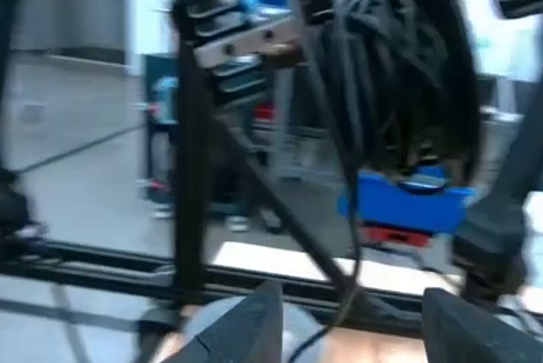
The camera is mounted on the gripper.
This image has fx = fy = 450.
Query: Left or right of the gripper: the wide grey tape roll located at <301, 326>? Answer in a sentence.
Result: To grasp the wide grey tape roll located at <301, 326>, the jaws have to slide left.
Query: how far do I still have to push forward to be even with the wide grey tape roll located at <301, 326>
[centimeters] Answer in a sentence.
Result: Depth-wise, along the approach, the wide grey tape roll located at <301, 326> lies in front of the fingers by 29.6 cm.
